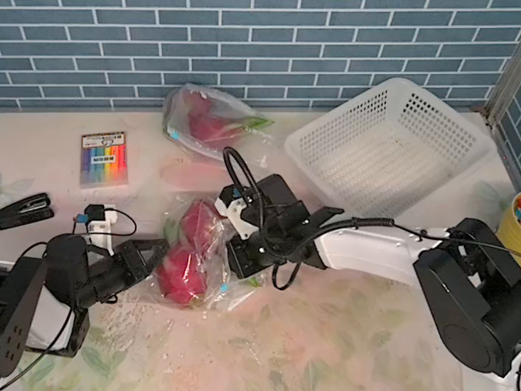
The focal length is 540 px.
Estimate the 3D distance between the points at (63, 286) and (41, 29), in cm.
57.9
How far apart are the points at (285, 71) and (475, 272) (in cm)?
70.0
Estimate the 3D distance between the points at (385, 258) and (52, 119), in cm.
85.8
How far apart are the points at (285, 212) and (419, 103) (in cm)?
52.3
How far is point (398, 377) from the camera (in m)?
0.864
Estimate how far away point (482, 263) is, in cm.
56.9
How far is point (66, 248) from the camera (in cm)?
77.6
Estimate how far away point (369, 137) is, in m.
1.175
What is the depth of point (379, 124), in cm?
118.8
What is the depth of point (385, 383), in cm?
85.8
